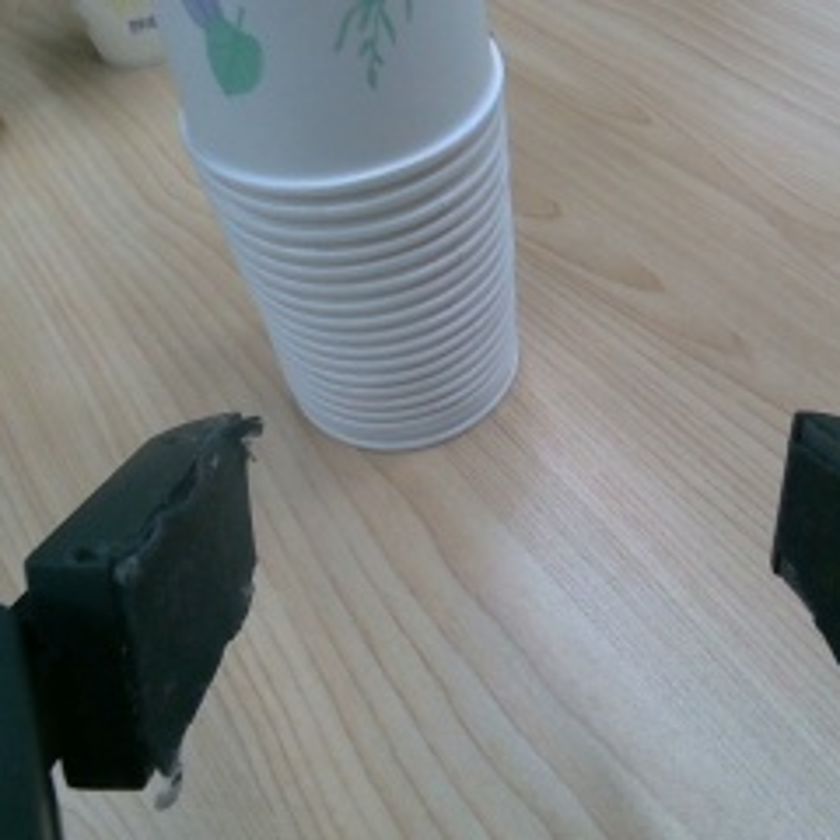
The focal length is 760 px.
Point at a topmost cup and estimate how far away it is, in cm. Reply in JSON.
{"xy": [327, 82], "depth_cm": 13.4}
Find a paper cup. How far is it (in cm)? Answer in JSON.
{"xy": [131, 40], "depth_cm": 35.7}
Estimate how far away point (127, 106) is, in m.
0.35
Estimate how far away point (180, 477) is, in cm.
7.8
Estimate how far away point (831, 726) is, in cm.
16.9
